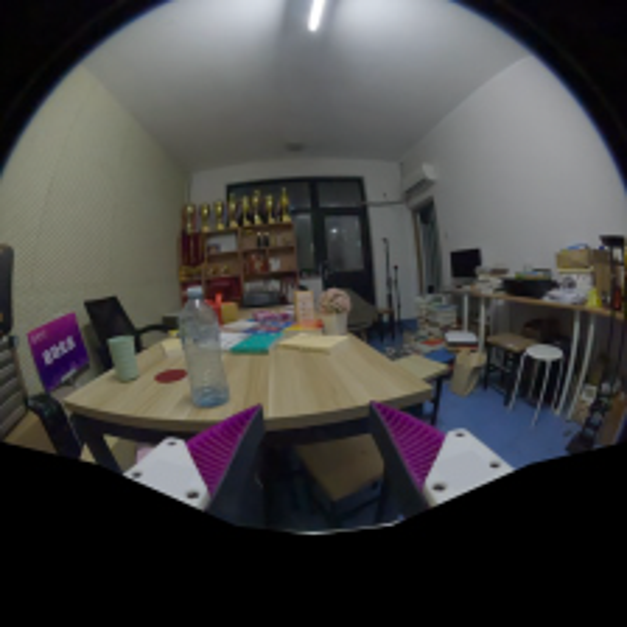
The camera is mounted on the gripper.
Is the spot at [295, 379] more distant from the camera than 0.7 meters? -> No.
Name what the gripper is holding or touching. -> Nothing; the gripper is open and empty.
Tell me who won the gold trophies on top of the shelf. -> I can't tell from the photo who won the trophies.
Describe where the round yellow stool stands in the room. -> The round stool is white, not yellow; it's by the desk on the right.
